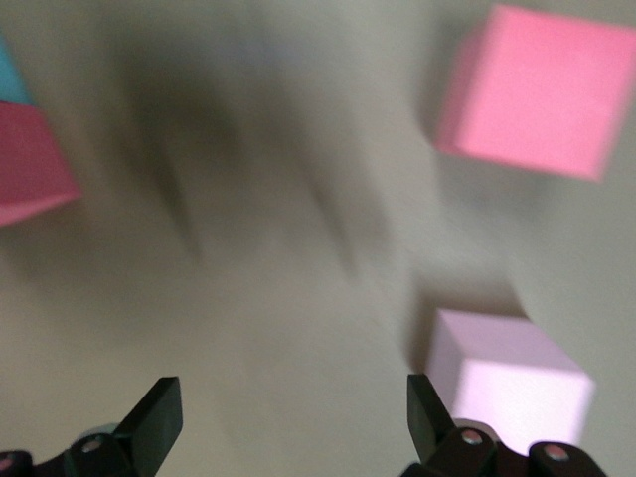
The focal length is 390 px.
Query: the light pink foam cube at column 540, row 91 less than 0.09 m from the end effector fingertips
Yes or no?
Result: No.
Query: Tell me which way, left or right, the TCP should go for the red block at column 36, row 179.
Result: left
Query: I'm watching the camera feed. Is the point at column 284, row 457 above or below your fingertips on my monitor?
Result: Below.
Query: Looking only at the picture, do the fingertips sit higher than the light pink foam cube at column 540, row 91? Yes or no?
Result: No.
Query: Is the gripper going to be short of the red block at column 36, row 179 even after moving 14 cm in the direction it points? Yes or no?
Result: No.
